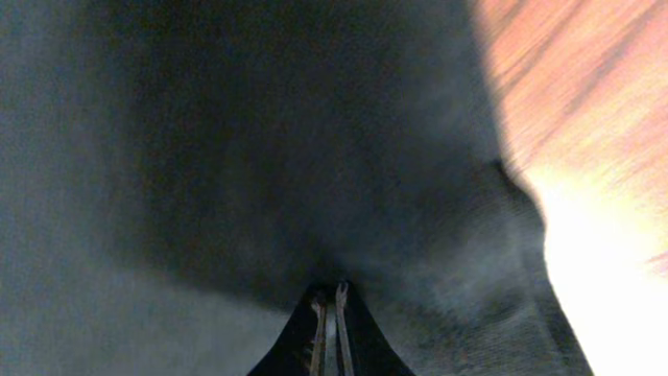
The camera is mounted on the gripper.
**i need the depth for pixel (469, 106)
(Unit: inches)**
3.1

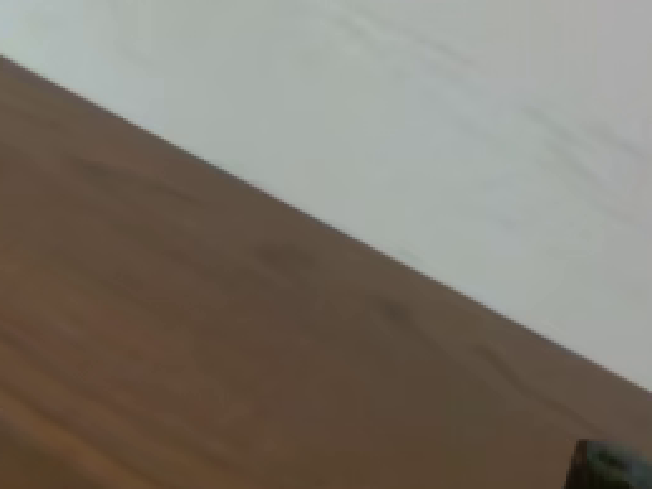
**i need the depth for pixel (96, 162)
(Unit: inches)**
21.2

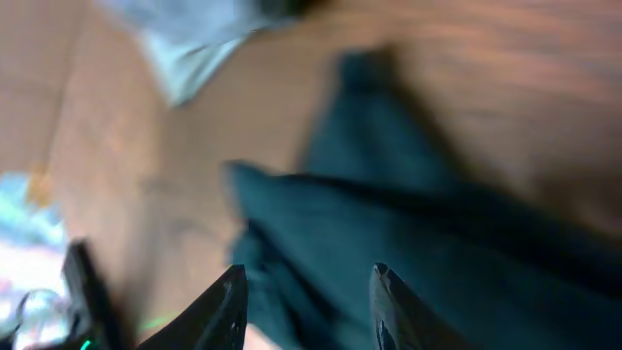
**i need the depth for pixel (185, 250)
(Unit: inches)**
12.0

